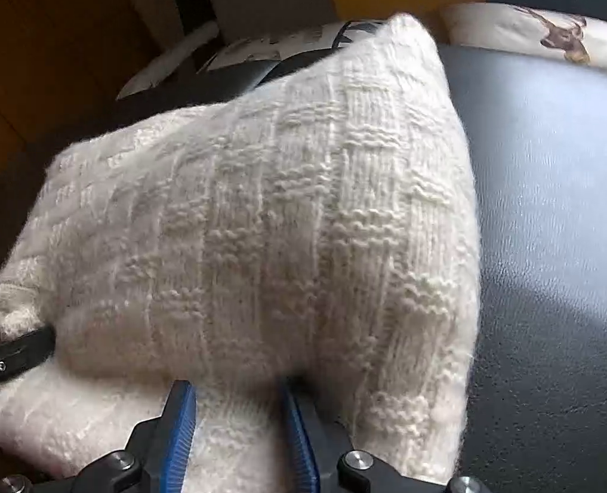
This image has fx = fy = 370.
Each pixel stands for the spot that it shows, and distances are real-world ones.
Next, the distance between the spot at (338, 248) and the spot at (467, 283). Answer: 3.4 centimeters
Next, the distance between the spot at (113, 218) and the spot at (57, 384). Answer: 7.9 centimeters
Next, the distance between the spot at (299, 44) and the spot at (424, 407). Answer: 71.8 centimeters
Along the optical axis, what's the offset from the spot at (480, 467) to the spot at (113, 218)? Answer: 3.1 centimeters
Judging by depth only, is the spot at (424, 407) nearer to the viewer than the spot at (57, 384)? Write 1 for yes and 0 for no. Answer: 1
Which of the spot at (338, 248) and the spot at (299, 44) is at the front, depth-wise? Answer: The spot at (338, 248)
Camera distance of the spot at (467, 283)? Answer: 8.5 centimeters
